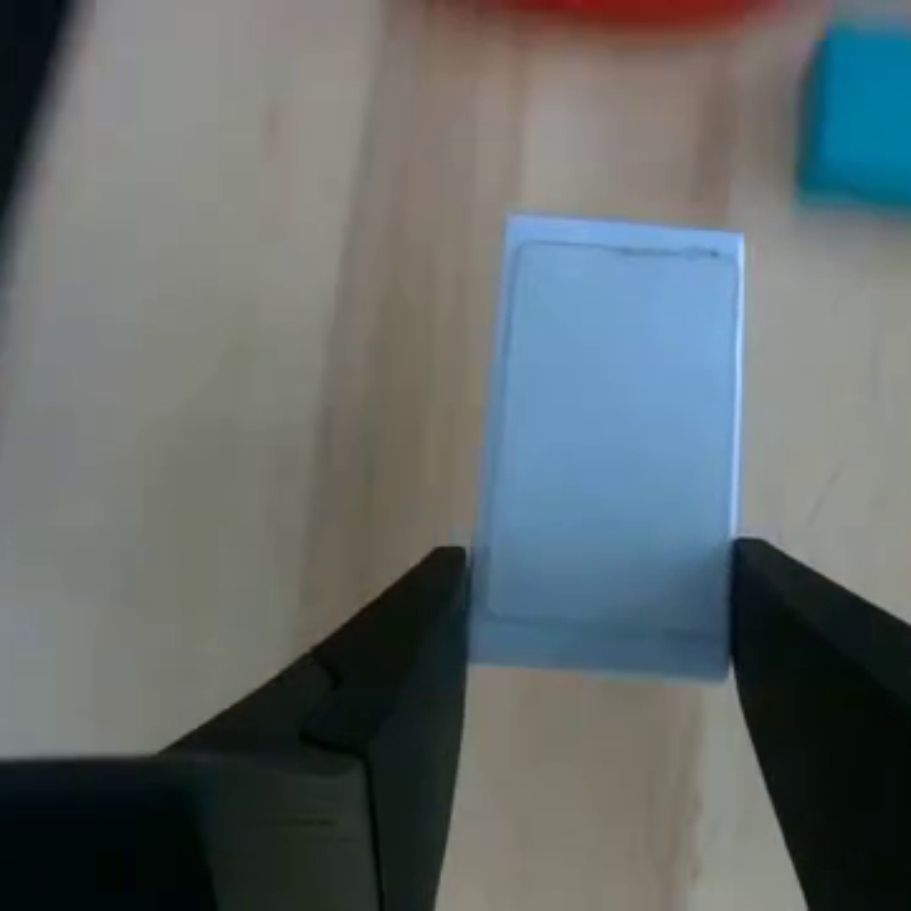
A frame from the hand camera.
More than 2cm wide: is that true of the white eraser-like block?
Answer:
yes
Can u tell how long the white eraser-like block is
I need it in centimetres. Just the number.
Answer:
5.9
